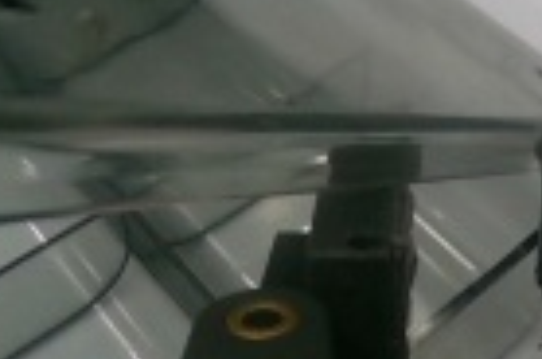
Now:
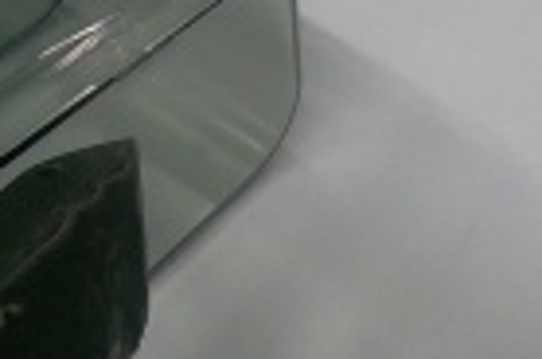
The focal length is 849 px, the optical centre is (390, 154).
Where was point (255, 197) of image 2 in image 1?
[515, 358]
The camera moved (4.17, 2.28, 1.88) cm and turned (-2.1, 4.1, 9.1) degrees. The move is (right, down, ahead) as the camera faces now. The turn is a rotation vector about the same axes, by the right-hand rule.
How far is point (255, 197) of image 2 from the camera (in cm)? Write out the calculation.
Same point in image 1: (515, 358)
Lens distortion: small
Corrected for the turn = (515, 358) rotated by (2.1, -4.1, -9.1) degrees = (481, 307)
Parallax in x = 481 − 255 = 226 px
Pixels from centre = 481 − 390 = 91 px
Depth = (focal length × move right − pixels from centre × move ahead) ÷ parallax = (849 × 4.17 − 91 × 1.88) ÷ 226 = (3540.33 − 171.08) ÷ 226 = 3369.25 ÷ 226 = 14.9 cm
